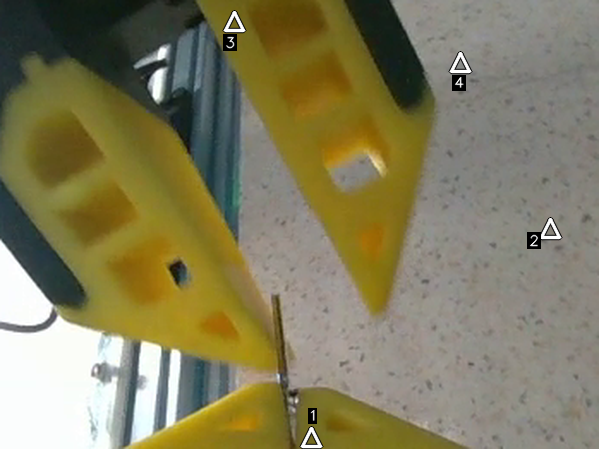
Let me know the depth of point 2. 11.0 in
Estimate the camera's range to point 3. 4.0 in
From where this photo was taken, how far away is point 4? 14.2 in
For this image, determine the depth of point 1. 3.0 in
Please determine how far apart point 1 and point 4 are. 12.5 in
